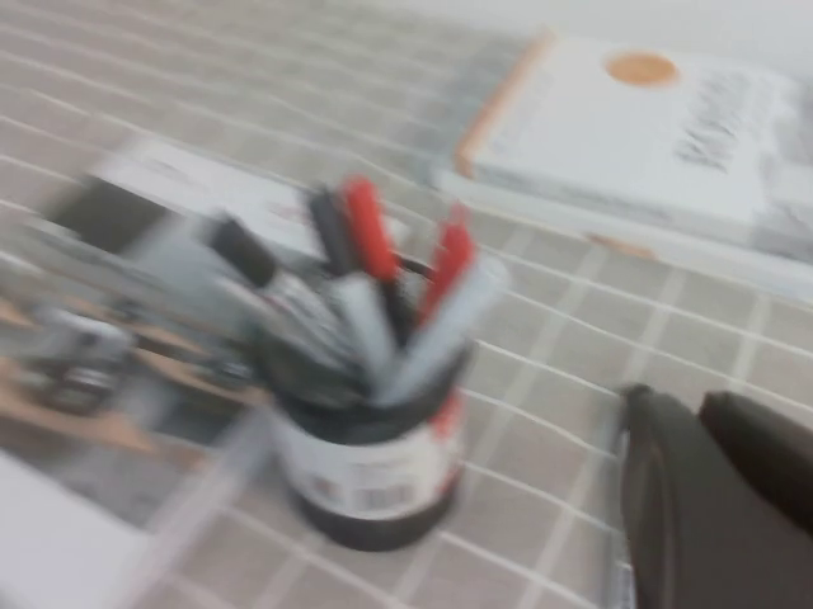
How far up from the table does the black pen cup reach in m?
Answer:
About 0.093 m
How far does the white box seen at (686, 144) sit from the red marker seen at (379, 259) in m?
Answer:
About 0.270 m
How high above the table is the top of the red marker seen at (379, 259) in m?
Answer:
About 0.132 m
